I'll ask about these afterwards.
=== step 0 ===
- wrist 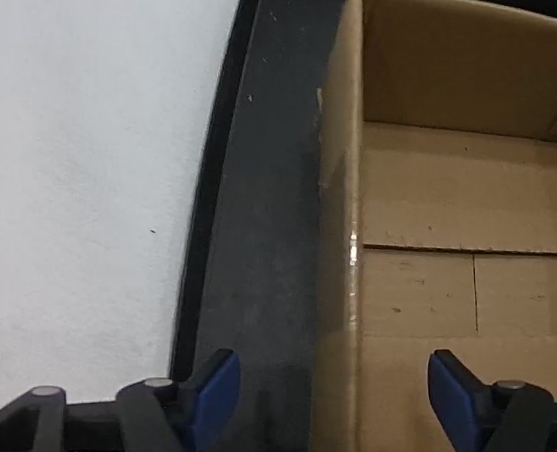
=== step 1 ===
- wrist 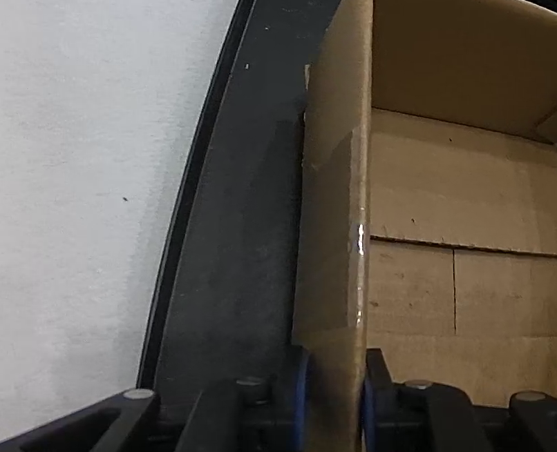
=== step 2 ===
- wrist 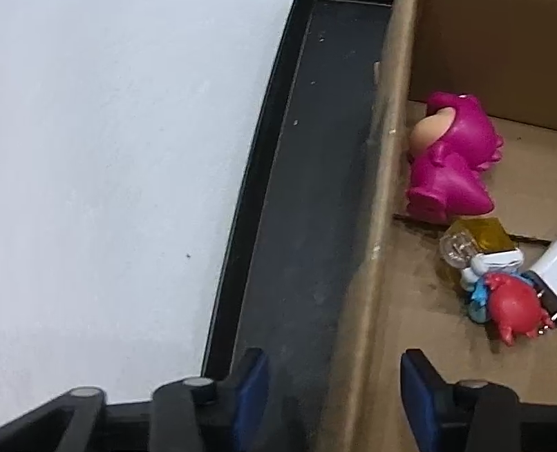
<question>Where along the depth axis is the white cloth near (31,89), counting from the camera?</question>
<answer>306 mm.</answer>
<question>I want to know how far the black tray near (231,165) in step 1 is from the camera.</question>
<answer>228 mm.</answer>
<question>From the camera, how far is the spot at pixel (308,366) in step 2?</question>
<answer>218 mm.</answer>
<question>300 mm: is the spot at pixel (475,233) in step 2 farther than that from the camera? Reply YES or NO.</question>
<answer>NO.</answer>
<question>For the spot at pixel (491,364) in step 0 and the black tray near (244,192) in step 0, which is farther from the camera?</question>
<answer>The black tray near (244,192) in step 0.</answer>
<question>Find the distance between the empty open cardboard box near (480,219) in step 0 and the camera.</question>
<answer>237 mm.</answer>
